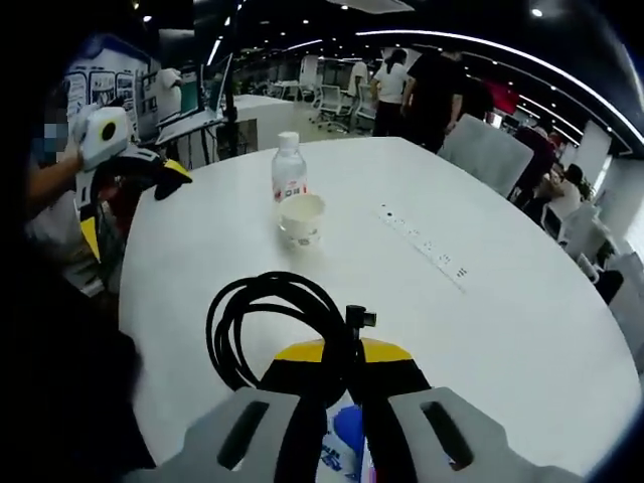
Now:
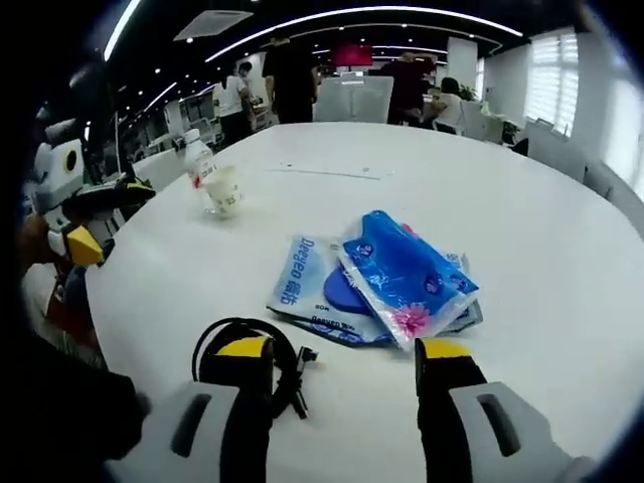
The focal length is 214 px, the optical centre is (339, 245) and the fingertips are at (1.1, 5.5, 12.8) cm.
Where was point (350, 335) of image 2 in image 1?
[332, 460]
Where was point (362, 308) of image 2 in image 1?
[356, 444]
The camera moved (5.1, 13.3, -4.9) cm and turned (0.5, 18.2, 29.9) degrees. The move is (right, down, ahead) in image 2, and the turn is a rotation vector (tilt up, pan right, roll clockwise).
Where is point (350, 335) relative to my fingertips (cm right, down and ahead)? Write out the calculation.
Same point in image 1: (332, 460)
Lens distortion: too large to triangulate
Estimated depth ≈ 19.4 cm
Right of the camera ≈ 1.1 cm
Down from the camera ≈ 8.7 cm
Offset = (right, down, depth) − fingertips = (1.1, 8.7, 19.4) − (1.1, 5.5, 12.8) = (0.0, 3.2, 6.6) cm
Between the fingers? no
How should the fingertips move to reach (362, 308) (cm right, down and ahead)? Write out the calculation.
Same point in image 1: (356, 444)
Lens distortion: too large to triangulate
Estimated depth ≈ 20.8 cm
Right of the camera ≈ 2.3 cm
Down from the camera ≈ 6.3 cm
Offset = (right, down, depth) − fingertips = (2.3, 6.3, 20.8) − (1.1, 5.5, 12.8) = (1.2, 0.8, 8.0) cm
Between the fingers? no
